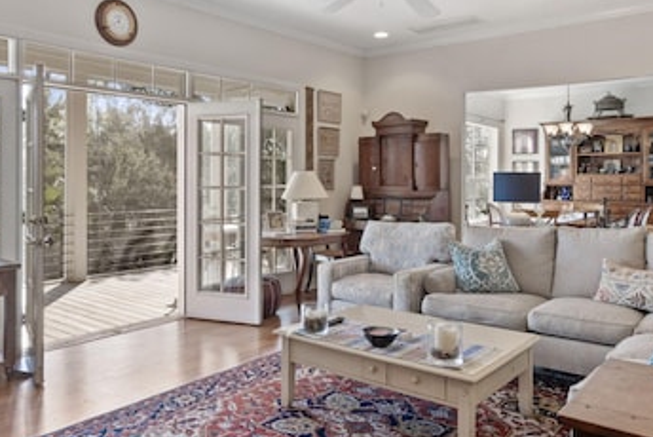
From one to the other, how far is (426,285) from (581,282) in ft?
3.45

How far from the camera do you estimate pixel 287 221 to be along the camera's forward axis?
20.2 feet

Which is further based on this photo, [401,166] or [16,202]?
[401,166]

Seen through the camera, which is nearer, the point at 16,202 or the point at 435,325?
the point at 435,325

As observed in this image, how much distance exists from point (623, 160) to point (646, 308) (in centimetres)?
603

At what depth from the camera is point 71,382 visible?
143 inches

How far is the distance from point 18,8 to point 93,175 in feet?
13.0

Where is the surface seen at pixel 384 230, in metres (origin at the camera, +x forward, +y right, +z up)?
(5.14, 0.50, -0.10)

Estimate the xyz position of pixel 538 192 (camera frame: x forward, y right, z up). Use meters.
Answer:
(7.59, 2.72, 0.34)

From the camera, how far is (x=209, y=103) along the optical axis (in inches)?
205

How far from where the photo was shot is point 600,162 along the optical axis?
9.14 meters

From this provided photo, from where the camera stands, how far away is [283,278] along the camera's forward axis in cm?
651

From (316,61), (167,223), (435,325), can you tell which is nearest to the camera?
(435,325)

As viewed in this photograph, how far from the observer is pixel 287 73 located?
20.7 feet

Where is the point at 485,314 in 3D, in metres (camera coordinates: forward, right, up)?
(3.89, 1.03, -0.62)

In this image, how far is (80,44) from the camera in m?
4.37

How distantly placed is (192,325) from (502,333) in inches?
113

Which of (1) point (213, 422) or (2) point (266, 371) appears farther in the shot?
(2) point (266, 371)

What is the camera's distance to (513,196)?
25.1 ft

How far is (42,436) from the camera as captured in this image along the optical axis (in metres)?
2.89

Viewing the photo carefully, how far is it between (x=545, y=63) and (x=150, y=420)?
16.7ft

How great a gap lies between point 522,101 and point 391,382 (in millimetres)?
8057

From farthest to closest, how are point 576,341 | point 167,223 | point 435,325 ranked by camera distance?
point 167,223, point 576,341, point 435,325
